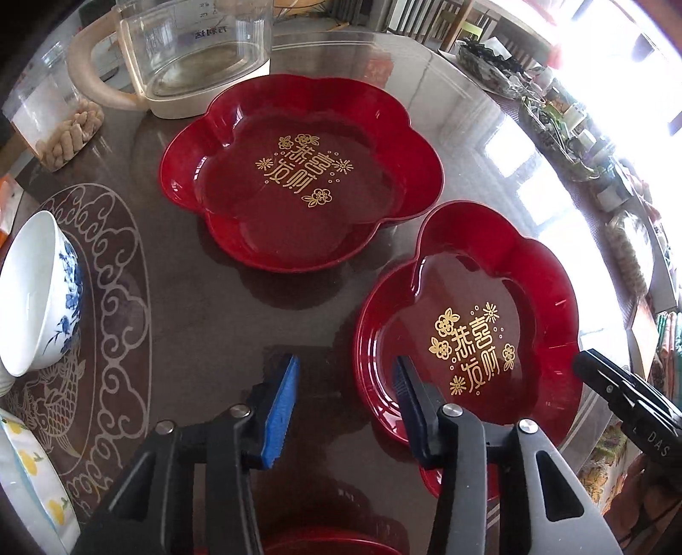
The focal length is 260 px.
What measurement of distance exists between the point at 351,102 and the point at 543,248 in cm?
18.8

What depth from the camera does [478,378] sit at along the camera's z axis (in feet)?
0.497

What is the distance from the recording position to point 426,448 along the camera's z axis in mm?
66

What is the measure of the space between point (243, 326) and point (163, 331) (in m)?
0.055

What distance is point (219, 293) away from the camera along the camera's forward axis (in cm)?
14.6

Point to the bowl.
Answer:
(39, 295)

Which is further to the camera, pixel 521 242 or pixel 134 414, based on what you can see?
pixel 521 242

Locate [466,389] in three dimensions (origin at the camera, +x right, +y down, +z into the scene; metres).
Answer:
(0.078, 0.062, 0.148)

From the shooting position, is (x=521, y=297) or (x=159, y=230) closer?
(x=159, y=230)

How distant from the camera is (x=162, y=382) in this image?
12.5cm

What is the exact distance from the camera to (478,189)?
8.15 inches

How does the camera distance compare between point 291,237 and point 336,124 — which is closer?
point 291,237

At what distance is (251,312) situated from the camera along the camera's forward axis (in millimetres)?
147

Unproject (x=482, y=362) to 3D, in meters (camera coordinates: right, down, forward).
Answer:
(0.092, 0.046, 0.155)

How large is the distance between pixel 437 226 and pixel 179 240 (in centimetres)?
16.8

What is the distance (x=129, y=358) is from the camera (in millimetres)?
123

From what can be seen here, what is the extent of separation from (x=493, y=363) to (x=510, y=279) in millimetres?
65

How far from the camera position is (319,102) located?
0.574 feet
